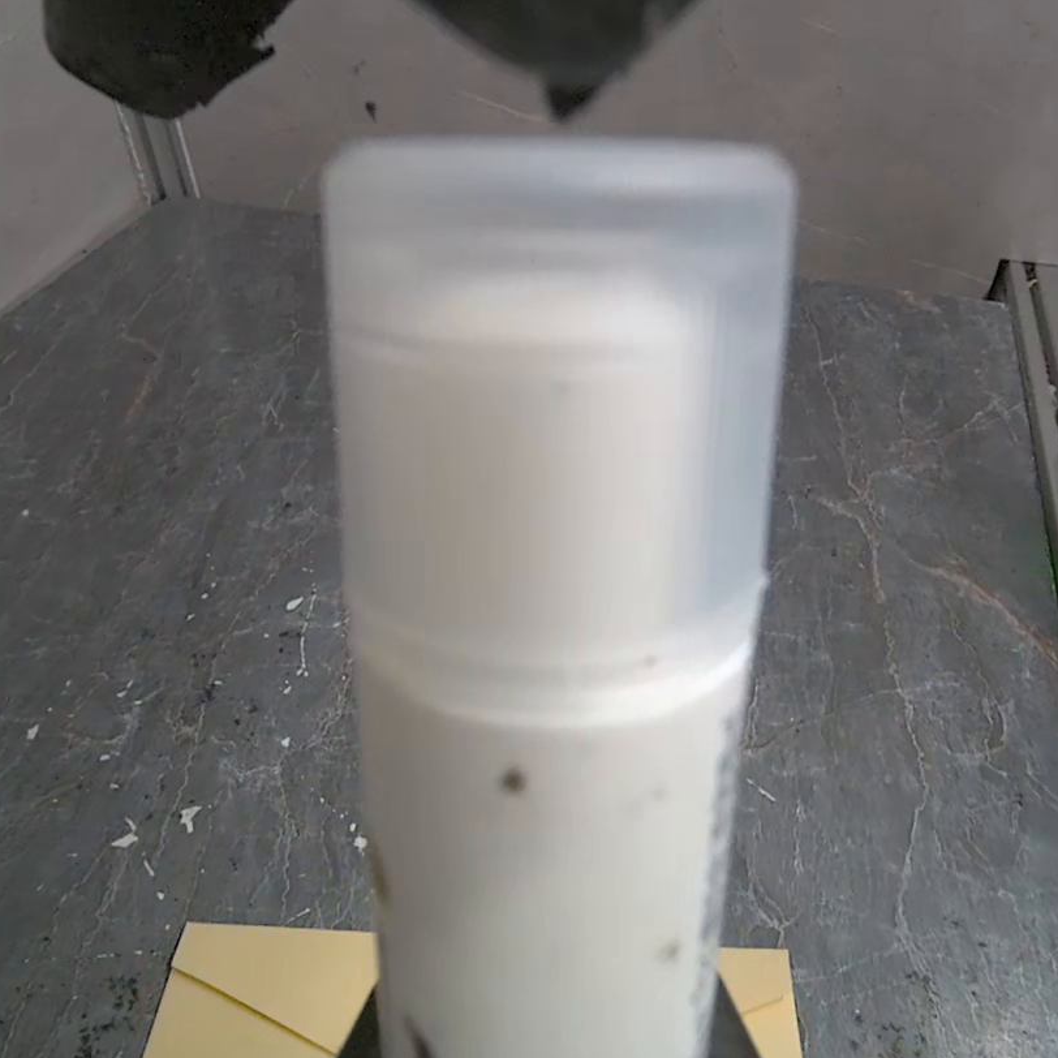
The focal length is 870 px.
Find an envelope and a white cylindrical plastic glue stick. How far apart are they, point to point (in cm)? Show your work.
Envelope: at (267, 992), depth ~ 30.6 cm
White cylindrical plastic glue stick: at (563, 282), depth ~ 3.9 cm
Difference across the image ~ 19.0 cm
Depth difference = 30.6 - 3.9 = 26.7 cm
Total distance = sqrt(difference across the image**2 + depth difference**2) = sqrt(19.0**2 + 26.7**2) = 32.8 cm
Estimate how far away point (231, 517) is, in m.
0.483
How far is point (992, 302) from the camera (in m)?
0.672
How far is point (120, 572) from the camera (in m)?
0.454
